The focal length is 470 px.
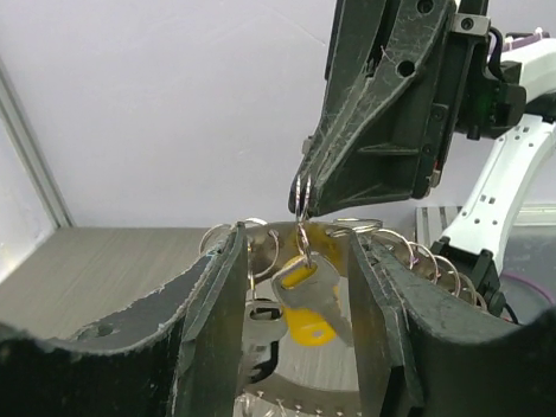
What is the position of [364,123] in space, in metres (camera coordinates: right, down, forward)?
(0.036, -0.036, 0.192)

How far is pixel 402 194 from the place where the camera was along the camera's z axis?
21.9 cm

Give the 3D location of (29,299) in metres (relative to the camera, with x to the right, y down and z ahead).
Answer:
(-0.403, 0.147, 0.788)

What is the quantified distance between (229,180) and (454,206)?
400mm

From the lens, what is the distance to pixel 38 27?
78.0cm

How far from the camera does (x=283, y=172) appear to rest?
819mm

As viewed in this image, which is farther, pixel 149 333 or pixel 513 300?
pixel 513 300

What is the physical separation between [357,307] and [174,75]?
71.5 cm

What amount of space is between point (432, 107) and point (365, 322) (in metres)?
0.133

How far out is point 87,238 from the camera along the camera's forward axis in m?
0.920

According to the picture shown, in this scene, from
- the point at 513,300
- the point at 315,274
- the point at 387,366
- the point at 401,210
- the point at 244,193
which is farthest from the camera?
the point at 244,193

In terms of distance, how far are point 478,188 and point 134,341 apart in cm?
49.8

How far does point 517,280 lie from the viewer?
0.620m

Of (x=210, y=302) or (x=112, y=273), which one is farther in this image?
(x=112, y=273)

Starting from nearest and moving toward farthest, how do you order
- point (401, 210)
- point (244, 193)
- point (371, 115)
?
1. point (371, 115)
2. point (401, 210)
3. point (244, 193)

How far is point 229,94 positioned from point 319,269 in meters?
0.637

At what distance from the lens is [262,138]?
79.2 cm

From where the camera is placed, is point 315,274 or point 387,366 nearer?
point 387,366

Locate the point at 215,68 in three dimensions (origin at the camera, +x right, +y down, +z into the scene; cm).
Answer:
(-10.0, -22.5, 74.4)

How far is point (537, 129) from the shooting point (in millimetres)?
495

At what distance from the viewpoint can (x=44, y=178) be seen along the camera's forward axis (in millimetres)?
940

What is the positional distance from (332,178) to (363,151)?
2.6 cm

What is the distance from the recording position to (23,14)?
30.43 inches
